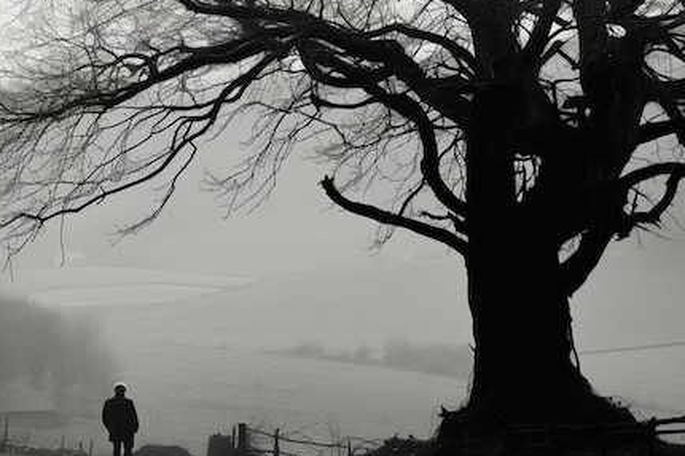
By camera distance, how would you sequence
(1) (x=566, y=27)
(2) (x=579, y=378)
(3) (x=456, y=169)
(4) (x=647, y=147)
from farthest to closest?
(4) (x=647, y=147) → (3) (x=456, y=169) → (2) (x=579, y=378) → (1) (x=566, y=27)

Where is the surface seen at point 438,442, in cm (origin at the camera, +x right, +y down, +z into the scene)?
(142, 314, 1462)

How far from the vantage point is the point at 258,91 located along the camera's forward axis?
50.9ft

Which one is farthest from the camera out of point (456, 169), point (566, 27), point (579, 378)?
point (456, 169)

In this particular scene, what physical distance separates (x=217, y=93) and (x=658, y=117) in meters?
7.23

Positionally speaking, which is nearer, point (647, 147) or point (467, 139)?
point (467, 139)

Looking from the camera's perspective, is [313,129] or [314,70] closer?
[314,70]

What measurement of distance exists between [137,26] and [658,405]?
4836cm

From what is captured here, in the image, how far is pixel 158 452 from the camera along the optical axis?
85.8 feet

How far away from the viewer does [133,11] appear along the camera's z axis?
1454cm

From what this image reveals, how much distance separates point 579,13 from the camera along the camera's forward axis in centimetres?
1210

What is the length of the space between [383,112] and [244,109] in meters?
2.20

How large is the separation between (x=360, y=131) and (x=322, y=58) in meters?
1.81

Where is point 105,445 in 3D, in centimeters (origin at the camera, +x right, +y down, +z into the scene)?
(-1445, 1329, 6178)

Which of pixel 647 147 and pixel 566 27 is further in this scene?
pixel 647 147

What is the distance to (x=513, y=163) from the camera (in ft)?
50.5

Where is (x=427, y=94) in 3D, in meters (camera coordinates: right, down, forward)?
(1.19, -1.86, 13.84)

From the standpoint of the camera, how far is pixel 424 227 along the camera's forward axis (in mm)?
14585

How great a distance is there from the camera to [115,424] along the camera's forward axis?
18.5 m

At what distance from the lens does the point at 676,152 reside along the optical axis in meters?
18.4

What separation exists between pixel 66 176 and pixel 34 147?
72 centimetres

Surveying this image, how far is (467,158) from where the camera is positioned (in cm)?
1533

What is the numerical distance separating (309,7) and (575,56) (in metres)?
6.02
